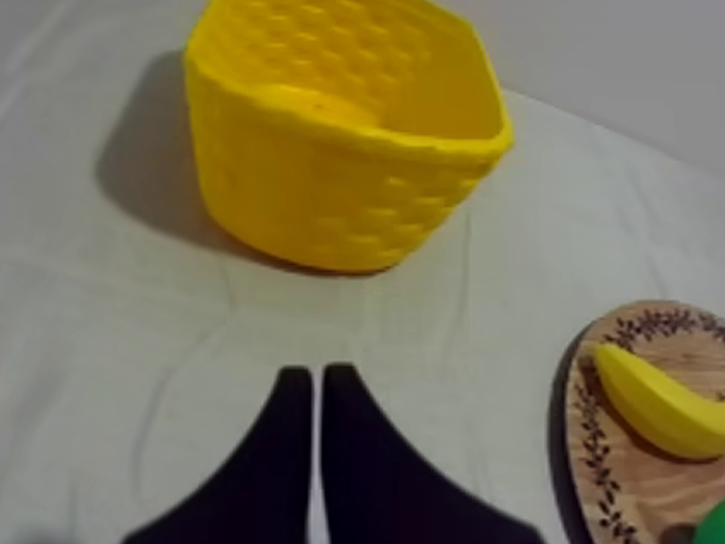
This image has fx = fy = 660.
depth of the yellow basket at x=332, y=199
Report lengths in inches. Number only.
13.7
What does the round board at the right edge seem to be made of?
Light brown wood
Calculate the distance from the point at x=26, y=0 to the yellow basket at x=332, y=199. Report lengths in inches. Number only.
16.7
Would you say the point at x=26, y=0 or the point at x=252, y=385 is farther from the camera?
point at x=26, y=0
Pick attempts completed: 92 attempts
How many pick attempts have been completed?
92 pick attempts have been completed.
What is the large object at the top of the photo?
It is a yellow basket.
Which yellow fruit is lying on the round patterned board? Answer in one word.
Banana
